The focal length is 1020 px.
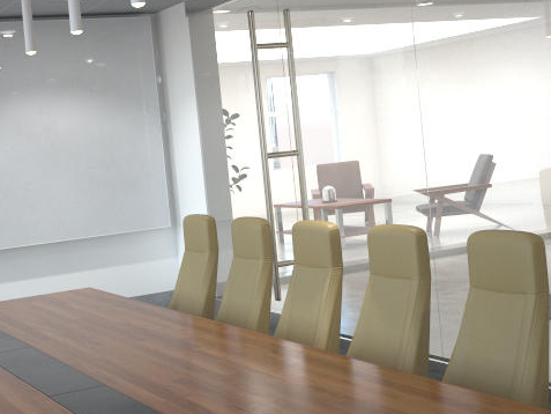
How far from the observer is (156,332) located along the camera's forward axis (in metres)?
5.67

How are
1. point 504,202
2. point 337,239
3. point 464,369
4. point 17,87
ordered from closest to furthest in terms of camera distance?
point 464,369 < point 337,239 < point 504,202 < point 17,87

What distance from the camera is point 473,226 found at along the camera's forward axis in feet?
24.3

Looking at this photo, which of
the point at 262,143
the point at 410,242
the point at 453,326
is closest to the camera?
the point at 410,242

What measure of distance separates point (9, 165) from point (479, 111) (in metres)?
5.79

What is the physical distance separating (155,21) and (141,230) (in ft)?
8.17

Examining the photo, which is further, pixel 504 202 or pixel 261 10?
pixel 261 10

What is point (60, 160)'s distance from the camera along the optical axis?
11.3m

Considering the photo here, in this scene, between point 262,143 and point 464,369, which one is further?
point 262,143

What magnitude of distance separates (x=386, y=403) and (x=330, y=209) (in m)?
5.27

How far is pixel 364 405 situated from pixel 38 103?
321 inches

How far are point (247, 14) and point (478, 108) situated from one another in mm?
3105

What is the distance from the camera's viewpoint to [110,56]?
11.6 meters

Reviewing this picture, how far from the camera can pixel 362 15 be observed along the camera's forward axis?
8281mm

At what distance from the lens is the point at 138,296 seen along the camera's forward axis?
39.4 ft

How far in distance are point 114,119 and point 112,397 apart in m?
7.66

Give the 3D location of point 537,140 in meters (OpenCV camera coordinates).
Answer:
(1.70, -0.43, 6.74)

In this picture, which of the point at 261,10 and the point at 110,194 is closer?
the point at 261,10

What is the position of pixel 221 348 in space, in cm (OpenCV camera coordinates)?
(-27, 70, 507)

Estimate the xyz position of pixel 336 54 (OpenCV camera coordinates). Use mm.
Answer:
(516, -1288, 8679)

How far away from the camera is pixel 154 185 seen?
11.9 metres

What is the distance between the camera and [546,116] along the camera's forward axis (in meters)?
6.64

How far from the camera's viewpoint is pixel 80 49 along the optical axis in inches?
449
